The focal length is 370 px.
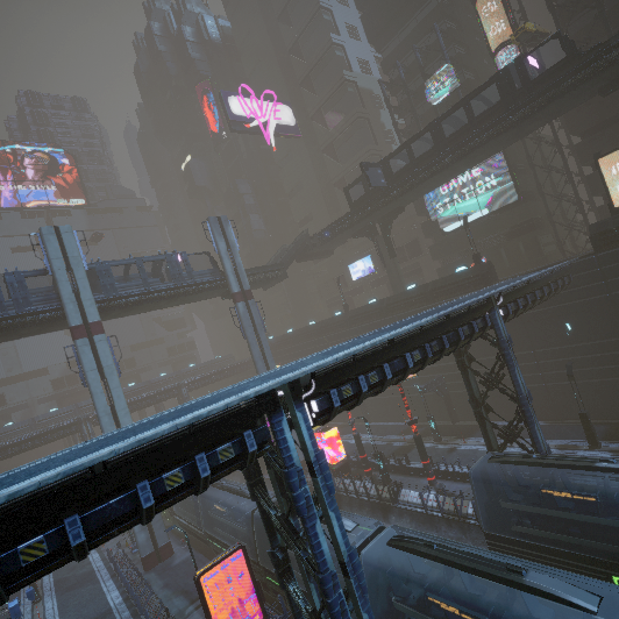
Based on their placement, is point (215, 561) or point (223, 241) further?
point (223, 241)

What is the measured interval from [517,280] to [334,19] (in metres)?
57.5

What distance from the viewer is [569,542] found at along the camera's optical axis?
47.2 ft

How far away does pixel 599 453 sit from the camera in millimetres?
23477

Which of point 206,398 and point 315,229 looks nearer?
point 206,398

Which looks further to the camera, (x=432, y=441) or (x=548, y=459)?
(x=432, y=441)

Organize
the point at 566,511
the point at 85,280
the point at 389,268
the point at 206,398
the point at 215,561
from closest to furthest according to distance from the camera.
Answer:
the point at 206,398 → the point at 566,511 → the point at 215,561 → the point at 85,280 → the point at 389,268

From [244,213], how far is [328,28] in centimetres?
3484

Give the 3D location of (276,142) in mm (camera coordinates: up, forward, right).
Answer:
(31567, 71568, -6256)

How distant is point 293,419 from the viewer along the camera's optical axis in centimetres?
1084

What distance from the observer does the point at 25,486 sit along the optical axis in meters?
6.37

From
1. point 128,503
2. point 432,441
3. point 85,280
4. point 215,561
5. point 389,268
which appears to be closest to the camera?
point 128,503

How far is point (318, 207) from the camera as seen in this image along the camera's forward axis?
66.8 metres

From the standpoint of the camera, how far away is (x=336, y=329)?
48201 mm

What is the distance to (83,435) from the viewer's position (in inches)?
1917

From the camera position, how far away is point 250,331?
37.0 meters

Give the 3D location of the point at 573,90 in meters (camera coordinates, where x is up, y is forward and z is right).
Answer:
(15.02, 26.06, 18.11)

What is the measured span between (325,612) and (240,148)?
8305 cm

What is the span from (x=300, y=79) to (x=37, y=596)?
72.9 metres

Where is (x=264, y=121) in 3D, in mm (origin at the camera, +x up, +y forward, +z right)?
(30569, 61656, -7280)

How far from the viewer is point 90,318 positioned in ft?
95.0

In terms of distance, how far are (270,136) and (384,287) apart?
101 ft

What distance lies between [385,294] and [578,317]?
3281 centimetres
